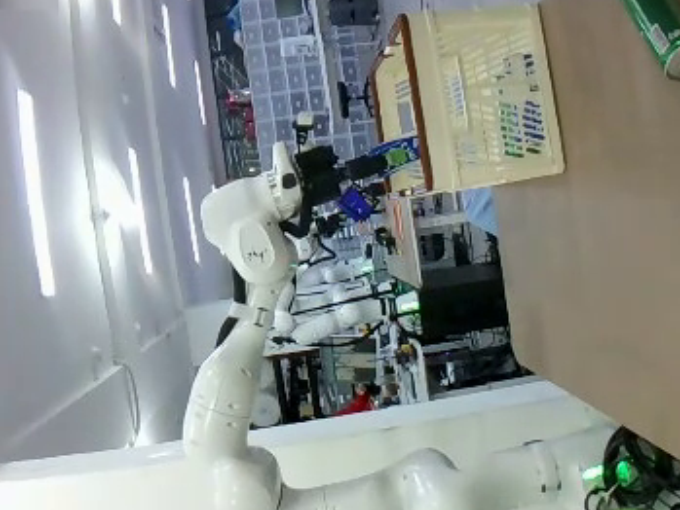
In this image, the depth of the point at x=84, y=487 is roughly 200 cm.
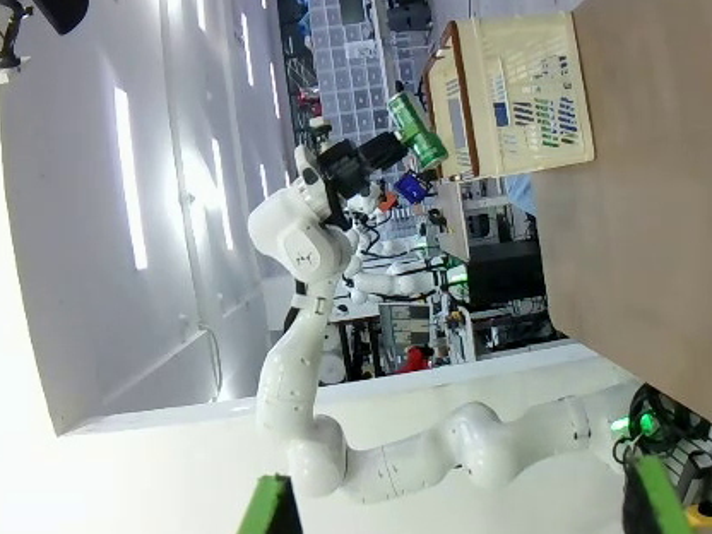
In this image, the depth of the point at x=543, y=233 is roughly 128 cm.
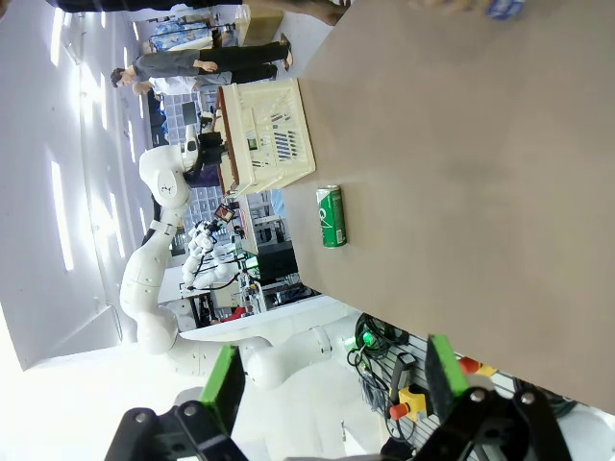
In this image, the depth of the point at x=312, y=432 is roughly 200 cm.
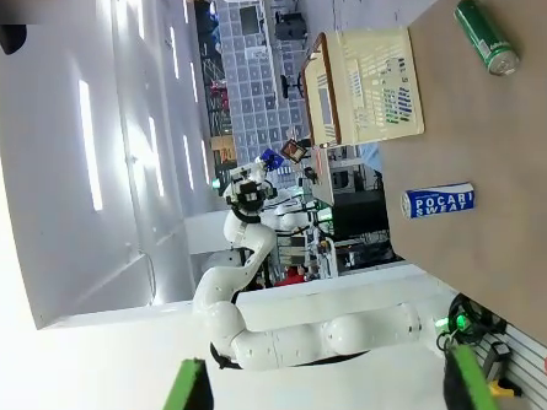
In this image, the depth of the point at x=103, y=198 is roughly 349 cm.
